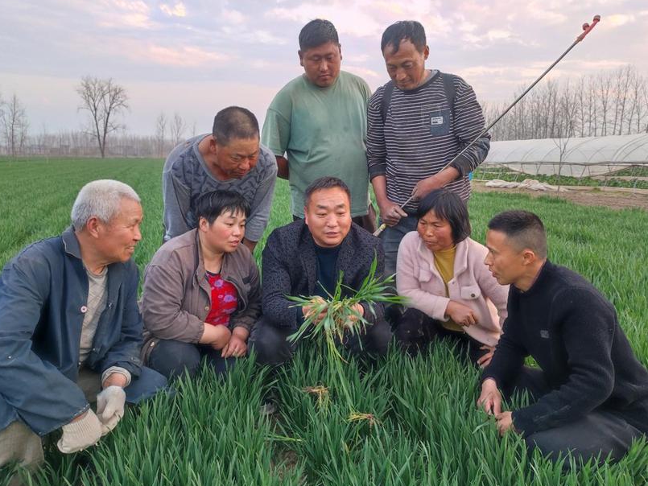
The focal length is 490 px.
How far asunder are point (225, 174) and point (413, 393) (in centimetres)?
155

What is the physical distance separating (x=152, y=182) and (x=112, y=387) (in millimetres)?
20866

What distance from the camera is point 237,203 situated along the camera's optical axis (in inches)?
97.9

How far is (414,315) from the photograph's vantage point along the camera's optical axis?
8.91 feet

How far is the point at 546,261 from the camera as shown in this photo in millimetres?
1884

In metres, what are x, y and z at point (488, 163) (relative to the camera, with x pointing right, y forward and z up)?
(10.18, 30.39, 4.92)

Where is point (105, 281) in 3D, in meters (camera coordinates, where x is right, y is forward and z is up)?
(-0.91, 2.04, -0.16)

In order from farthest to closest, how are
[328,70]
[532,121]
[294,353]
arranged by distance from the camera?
1. [532,121]
2. [328,70]
3. [294,353]

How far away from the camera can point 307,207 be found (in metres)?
2.46

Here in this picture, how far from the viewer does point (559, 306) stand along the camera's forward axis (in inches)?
69.0

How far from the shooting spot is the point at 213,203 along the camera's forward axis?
2470mm

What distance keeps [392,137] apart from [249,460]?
87.9 inches

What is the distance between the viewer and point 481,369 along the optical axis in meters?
2.39

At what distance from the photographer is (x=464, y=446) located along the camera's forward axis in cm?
175

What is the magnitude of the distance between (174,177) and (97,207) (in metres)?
0.93

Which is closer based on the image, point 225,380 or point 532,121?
point 225,380

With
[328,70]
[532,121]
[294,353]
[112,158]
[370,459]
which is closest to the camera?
[370,459]

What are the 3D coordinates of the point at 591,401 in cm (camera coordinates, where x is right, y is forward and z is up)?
(92, 168, -54)

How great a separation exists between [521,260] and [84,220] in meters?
1.67

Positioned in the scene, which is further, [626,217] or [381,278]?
[626,217]

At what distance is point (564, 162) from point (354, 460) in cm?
2354

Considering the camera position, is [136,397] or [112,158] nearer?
[136,397]

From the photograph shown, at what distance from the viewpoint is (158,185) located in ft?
64.3
